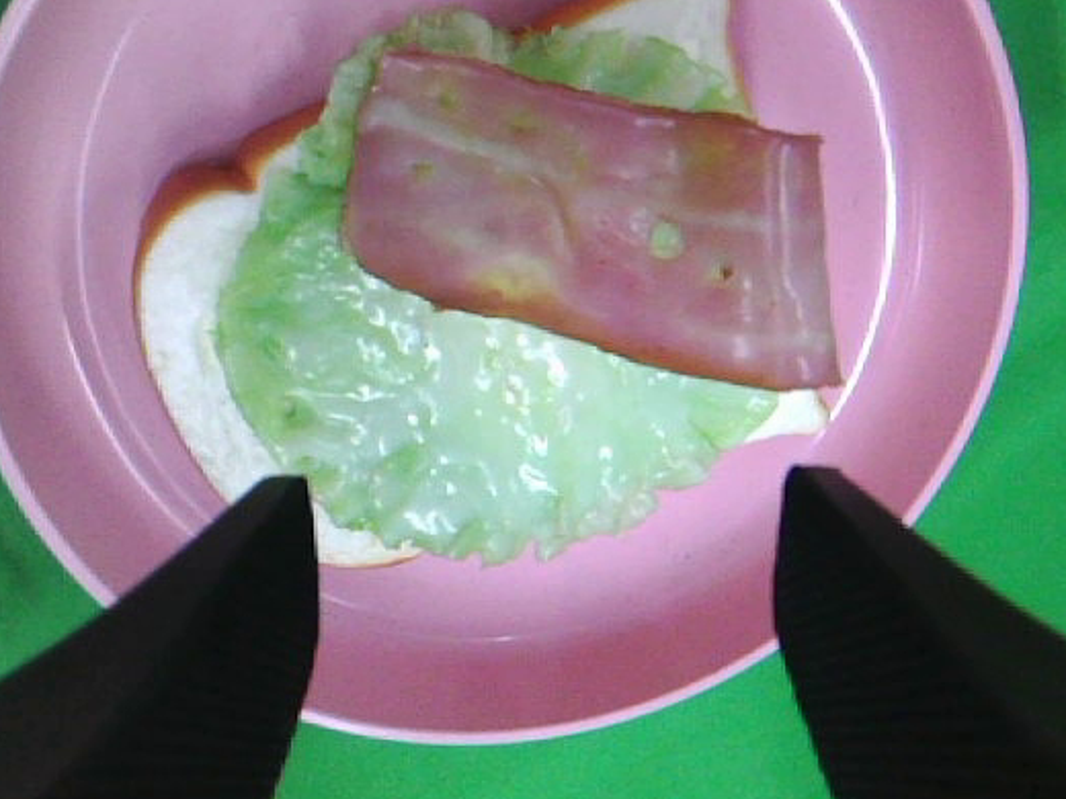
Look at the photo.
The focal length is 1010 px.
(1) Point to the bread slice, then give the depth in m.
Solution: (x=201, y=324), 0.196 m
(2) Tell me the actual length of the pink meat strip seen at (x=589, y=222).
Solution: 0.086 m
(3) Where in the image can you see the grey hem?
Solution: not in frame
